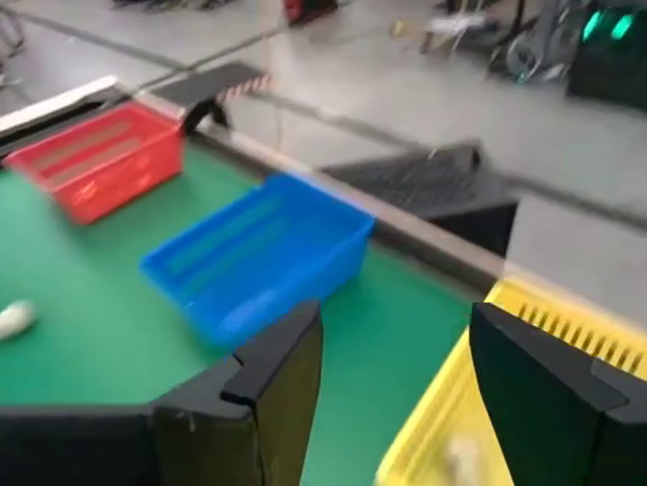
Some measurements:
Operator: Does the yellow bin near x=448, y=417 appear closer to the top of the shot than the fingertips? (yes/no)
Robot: no
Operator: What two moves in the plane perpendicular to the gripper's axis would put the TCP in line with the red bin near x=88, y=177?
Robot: left by 27.9cm, down by 3.3cm
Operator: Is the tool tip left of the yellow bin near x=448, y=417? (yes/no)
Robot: yes
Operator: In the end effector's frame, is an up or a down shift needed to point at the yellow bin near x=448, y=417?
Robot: down
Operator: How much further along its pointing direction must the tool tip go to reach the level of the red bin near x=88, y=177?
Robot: 32.9cm
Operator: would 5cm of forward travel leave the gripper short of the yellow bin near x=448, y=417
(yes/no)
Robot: yes
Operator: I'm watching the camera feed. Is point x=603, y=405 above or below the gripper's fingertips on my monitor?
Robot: below
